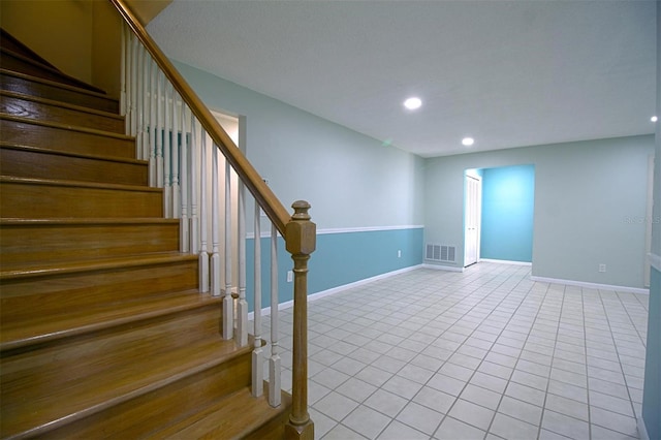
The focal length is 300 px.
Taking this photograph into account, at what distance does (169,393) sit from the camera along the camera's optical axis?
44.3 inches

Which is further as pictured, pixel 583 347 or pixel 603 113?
pixel 603 113

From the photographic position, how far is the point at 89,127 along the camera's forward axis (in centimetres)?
206

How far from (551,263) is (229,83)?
5655mm

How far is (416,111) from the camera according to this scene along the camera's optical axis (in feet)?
12.1

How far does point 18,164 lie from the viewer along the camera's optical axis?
1.53 meters

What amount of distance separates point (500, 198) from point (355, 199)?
449 centimetres

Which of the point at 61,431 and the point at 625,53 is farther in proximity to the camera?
the point at 625,53

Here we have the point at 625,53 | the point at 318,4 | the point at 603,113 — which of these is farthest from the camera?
the point at 603,113

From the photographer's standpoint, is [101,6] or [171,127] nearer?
[171,127]

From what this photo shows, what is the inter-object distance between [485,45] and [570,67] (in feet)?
3.02

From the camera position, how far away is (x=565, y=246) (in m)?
5.04

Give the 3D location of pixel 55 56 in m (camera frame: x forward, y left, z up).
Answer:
(2.72, 2.49, 1.48)

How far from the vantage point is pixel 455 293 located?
4.34 metres

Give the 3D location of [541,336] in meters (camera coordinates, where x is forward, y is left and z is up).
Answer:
(2.86, -2.01, -1.11)

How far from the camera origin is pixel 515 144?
520cm

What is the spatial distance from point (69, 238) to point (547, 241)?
625 cm

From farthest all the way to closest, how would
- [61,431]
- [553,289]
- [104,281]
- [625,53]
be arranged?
[553,289] > [625,53] > [104,281] > [61,431]

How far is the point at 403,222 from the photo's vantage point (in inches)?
229

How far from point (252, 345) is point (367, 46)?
7.23 feet

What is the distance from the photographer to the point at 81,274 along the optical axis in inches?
49.1

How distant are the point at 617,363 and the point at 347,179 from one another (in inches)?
132

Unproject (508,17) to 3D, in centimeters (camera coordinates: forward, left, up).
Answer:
(193, -114, 130)
